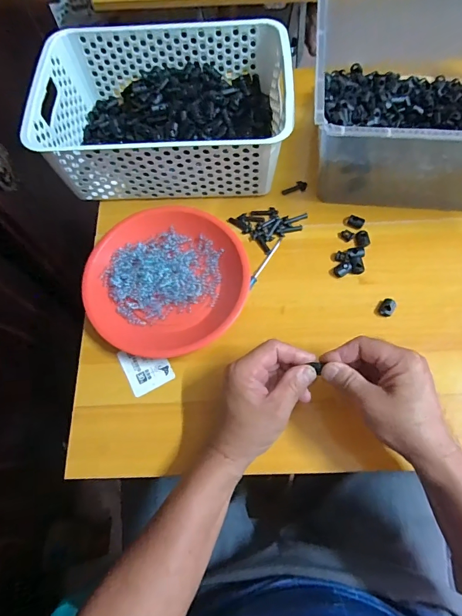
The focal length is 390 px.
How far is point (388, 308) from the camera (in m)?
0.46
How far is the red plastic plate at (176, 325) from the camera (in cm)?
47.8
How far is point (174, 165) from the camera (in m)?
0.47
